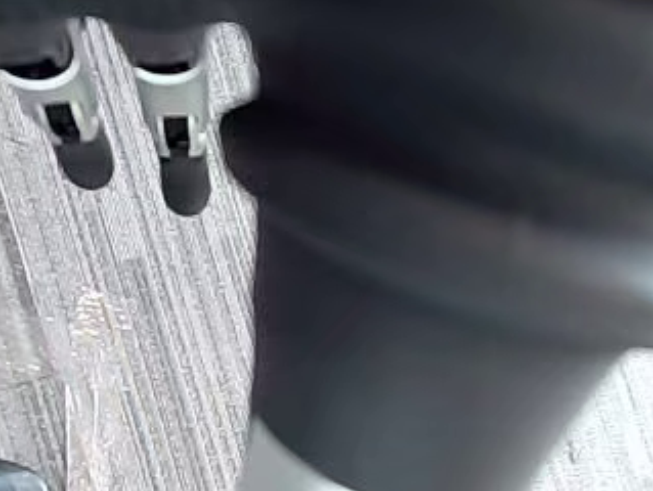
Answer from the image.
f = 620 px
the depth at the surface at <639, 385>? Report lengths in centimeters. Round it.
about 96 cm

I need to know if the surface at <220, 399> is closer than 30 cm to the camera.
no

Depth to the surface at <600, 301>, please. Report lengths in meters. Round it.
about 0.05 m

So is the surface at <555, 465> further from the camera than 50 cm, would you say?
yes

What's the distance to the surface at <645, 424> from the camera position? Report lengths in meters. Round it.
about 0.95 m

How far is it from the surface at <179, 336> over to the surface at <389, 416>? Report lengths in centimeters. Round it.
about 61 cm

